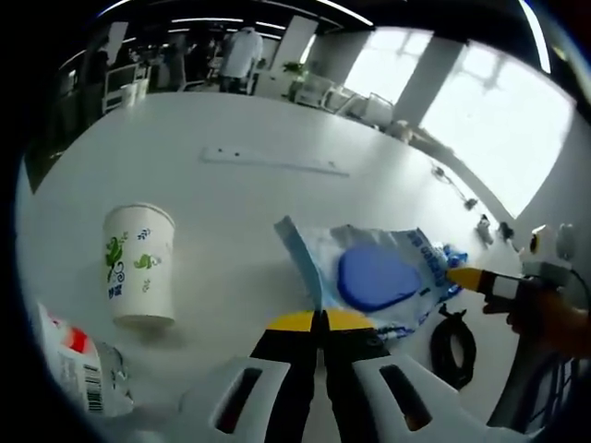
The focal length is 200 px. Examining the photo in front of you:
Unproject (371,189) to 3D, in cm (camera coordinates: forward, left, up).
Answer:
(39.3, -12.0, 7.8)

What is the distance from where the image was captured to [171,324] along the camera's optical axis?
101mm

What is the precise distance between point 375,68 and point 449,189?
3427 mm

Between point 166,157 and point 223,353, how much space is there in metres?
0.300

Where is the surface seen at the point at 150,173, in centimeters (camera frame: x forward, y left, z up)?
(20.5, 23.9, 7.8)

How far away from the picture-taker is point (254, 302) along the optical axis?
0.516ft

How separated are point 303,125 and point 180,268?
53.6 cm

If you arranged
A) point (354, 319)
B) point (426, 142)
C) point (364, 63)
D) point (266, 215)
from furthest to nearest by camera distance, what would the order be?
point (364, 63) > point (426, 142) > point (266, 215) > point (354, 319)

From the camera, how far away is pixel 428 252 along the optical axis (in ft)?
0.707

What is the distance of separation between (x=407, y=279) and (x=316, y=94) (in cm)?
315.3

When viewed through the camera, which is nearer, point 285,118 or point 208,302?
point 208,302

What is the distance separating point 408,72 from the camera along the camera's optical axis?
211.2 cm

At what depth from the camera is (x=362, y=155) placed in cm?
53.5

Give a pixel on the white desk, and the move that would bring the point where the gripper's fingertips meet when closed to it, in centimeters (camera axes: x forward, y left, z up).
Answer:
(277, 129), offset (32.9, 9.2, 30.0)

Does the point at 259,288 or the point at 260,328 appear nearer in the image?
the point at 260,328

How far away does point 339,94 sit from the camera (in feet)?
8.335

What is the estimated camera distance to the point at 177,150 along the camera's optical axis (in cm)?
26.1

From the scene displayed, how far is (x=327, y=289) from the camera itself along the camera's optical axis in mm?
145

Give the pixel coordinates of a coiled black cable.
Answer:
(453, 346)
